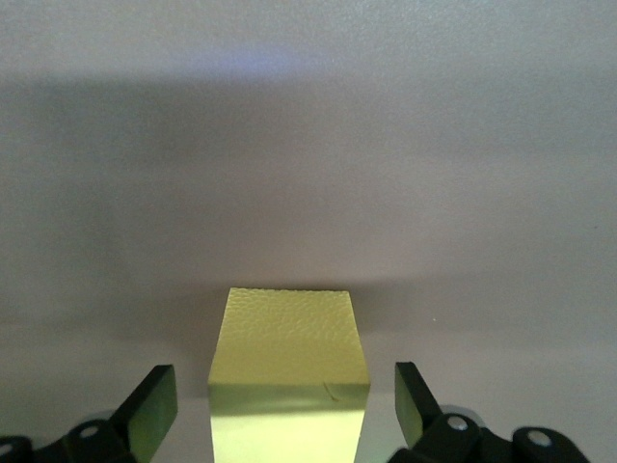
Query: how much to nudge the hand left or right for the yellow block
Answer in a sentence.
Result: To line the gripper up with the yellow block, it needs to move 0.002 metres to the right.
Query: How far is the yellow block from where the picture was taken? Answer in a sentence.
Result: The camera sees the yellow block at a depth of 0.134 metres.
